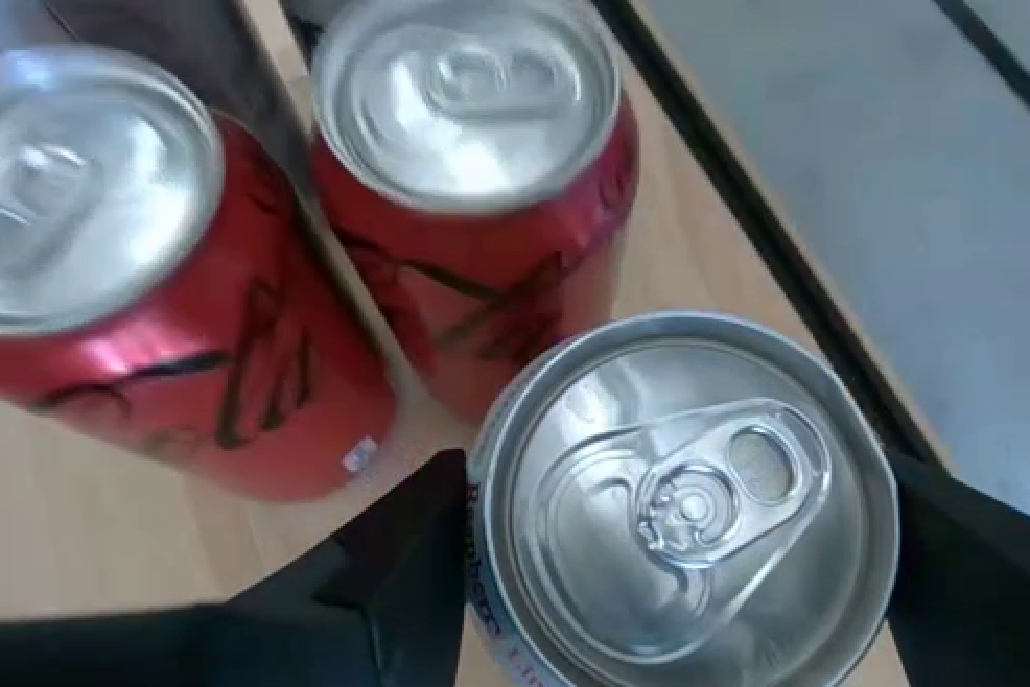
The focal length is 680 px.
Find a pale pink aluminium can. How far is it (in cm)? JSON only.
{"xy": [682, 477], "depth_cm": 9.3}
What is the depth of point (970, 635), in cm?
7.9
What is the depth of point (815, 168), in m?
1.38
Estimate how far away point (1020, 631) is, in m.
0.07
